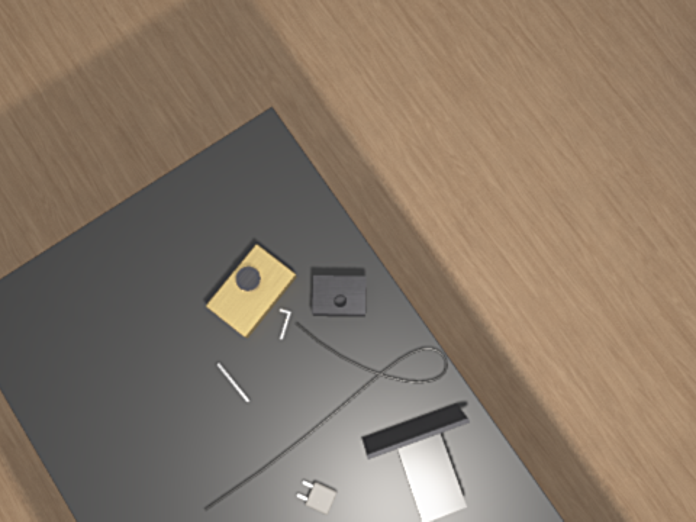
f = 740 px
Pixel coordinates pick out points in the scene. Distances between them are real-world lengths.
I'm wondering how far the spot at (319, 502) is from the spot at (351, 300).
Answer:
11.3 inches
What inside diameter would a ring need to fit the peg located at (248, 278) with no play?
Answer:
1.5 inches
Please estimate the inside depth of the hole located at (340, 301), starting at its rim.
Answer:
0.7 inches
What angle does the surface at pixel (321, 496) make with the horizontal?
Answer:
1°
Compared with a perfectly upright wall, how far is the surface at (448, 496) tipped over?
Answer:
90°
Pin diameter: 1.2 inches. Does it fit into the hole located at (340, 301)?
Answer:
Nope
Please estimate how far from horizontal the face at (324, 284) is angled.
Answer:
0°
